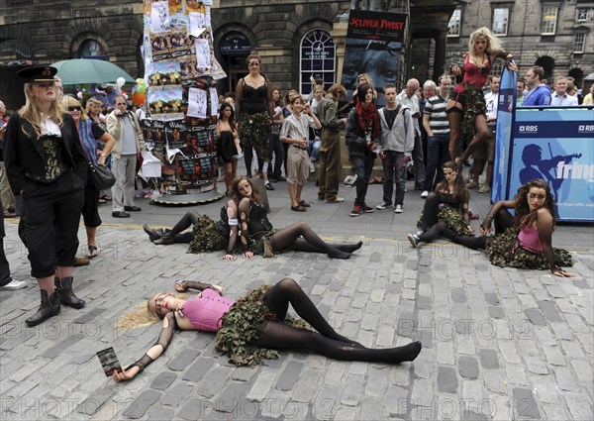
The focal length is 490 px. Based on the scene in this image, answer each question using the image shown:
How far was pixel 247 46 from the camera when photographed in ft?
84.5

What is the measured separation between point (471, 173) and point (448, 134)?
6.16ft

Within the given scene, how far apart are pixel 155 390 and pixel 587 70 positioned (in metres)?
59.5

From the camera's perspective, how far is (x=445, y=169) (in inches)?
250

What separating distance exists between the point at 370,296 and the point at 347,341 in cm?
118

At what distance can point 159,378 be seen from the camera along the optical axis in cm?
341

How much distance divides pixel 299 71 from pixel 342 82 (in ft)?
45.7

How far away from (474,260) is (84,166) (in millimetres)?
4320

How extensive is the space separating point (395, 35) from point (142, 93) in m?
6.92

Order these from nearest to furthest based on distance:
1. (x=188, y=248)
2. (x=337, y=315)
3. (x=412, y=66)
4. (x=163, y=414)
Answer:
(x=163, y=414), (x=337, y=315), (x=188, y=248), (x=412, y=66)

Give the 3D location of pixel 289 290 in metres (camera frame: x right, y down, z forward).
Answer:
(-0.05, 0.59, 3.60)

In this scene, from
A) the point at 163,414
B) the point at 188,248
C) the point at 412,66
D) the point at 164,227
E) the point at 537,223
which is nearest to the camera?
the point at 163,414

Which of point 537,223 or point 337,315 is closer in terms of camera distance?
point 337,315

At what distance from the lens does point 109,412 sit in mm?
3059

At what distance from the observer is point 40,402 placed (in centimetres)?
321

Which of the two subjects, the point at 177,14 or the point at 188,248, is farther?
the point at 177,14

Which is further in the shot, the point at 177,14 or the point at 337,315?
the point at 177,14

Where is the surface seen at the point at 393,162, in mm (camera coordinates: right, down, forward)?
(1570, -773, 8000)

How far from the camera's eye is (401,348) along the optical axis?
3.43 meters

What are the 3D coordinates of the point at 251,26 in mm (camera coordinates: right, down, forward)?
(-2305, -9423, 25172)

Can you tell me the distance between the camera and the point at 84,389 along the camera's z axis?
10.9 ft

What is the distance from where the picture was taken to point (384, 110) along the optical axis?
809 centimetres

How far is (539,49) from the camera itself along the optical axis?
166 ft
